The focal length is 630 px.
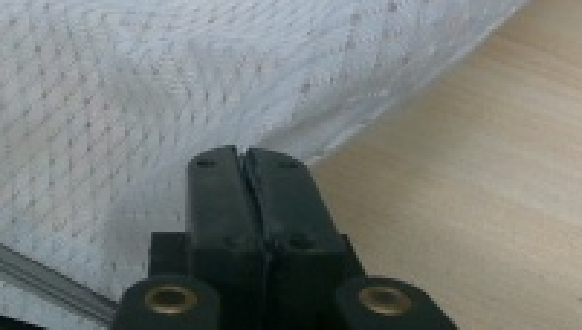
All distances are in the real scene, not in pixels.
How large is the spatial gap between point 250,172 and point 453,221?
0.091 metres

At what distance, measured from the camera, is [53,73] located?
0.610 feet

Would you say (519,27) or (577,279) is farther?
(519,27)

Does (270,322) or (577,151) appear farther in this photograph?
(577,151)

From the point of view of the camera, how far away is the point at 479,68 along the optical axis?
192 mm

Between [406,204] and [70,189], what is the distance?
95 mm

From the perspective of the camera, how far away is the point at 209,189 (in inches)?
3.60

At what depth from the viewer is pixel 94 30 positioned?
18.7cm

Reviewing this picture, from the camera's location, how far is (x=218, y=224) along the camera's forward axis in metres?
0.083

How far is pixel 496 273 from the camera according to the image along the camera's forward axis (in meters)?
0.170

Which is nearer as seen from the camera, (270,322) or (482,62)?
(270,322)

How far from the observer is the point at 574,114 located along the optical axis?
0.610ft

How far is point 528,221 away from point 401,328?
117 mm

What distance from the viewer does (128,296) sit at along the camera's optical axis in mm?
70

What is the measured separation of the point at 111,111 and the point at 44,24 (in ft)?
0.132

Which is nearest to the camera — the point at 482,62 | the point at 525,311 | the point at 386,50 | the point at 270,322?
the point at 270,322

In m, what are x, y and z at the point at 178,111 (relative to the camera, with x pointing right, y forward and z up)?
(-0.032, 0.176, 0.015)

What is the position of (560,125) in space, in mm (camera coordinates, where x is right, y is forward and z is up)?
(72, 185, 11)

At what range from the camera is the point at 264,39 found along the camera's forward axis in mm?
184

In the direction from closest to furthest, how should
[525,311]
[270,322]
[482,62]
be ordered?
1. [270,322]
2. [525,311]
3. [482,62]

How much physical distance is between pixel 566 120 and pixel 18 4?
0.169 metres

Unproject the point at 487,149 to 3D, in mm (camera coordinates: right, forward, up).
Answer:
(52, 182, 4)

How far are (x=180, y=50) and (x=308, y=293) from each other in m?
0.117
